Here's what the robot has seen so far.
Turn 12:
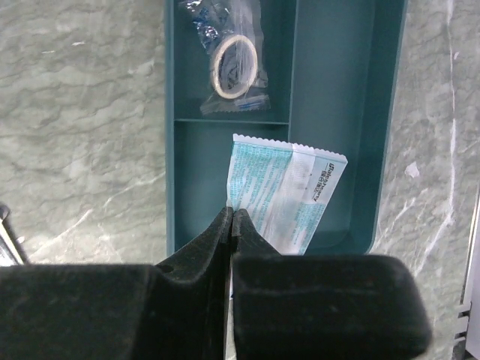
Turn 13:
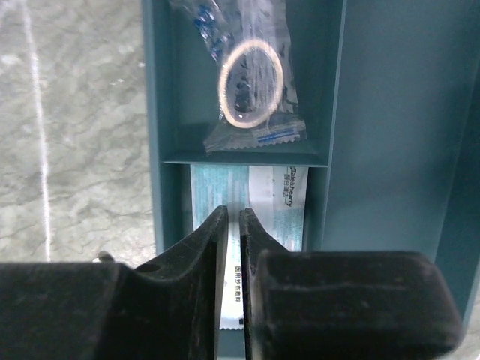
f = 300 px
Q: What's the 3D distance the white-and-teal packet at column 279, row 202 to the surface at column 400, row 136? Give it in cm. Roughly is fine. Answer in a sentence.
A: The actual distance between the white-and-teal packet at column 279, row 202 and the surface at column 400, row 136 is close to 7 centimetres.
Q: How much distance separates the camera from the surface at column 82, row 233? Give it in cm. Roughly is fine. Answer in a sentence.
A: The z-distance from the camera to the surface at column 82, row 233 is 17 centimetres.
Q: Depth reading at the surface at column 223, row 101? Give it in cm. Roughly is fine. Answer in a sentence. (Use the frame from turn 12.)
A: In camera coordinates, the surface at column 223, row 101 has a depth of 19 centimetres.
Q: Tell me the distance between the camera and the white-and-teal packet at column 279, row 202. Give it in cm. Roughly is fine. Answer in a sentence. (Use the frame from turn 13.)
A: The camera is separated from the white-and-teal packet at column 279, row 202 by 15 centimetres.
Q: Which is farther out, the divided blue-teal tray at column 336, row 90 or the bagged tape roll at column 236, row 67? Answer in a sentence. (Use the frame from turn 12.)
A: Depth comparison of the divided blue-teal tray at column 336, row 90 and the bagged tape roll at column 236, row 67: the farther is the divided blue-teal tray.
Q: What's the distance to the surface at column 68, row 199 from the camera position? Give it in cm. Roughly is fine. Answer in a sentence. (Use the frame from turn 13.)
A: From the lens, the surface at column 68, row 199 is about 16 centimetres away.
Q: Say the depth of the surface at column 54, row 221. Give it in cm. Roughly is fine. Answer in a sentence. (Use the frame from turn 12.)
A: Along the camera's viewing axis, the surface at column 54, row 221 is 19 centimetres out.
